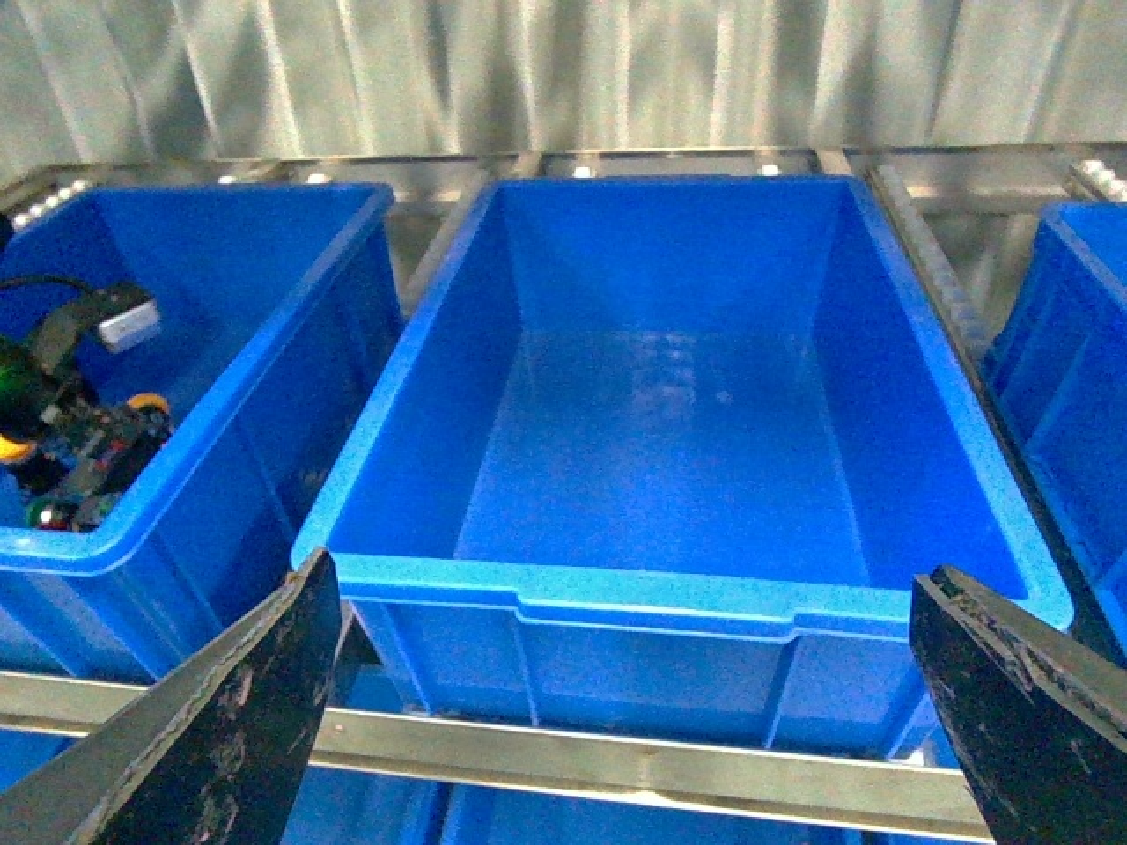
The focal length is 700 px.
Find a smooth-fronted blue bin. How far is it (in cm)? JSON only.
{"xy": [671, 439], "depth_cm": 65.0}
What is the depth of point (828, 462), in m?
0.61
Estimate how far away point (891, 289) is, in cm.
53.5
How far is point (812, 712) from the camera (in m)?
0.39
